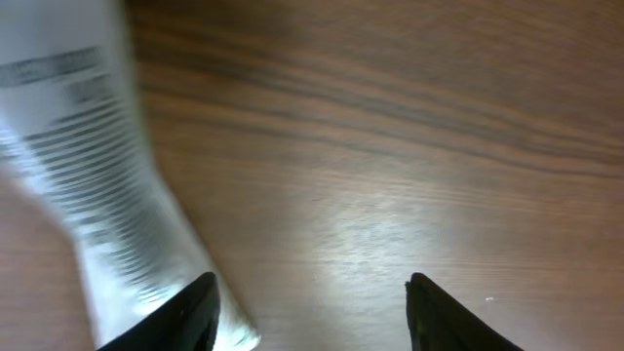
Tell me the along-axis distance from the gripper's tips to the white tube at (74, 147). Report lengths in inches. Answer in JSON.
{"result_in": 1.1}
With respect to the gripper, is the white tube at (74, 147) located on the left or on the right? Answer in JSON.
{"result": "left"}
